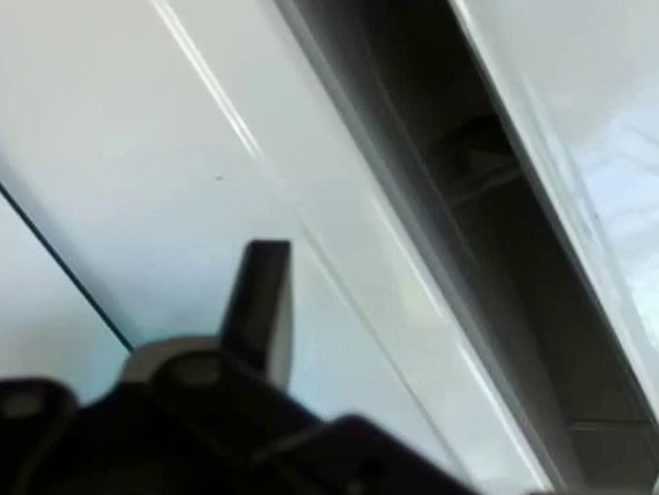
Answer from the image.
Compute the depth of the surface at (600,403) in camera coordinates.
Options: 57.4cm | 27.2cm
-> 57.4cm
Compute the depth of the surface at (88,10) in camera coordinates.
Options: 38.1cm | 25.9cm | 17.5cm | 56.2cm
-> 38.1cm
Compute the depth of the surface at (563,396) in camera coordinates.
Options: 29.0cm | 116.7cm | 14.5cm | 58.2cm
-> 58.2cm
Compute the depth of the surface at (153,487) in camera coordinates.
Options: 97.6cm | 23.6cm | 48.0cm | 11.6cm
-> 11.6cm
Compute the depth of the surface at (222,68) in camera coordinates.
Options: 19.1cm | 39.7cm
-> 39.7cm
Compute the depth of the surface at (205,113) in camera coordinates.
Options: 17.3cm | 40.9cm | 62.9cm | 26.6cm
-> 40.9cm
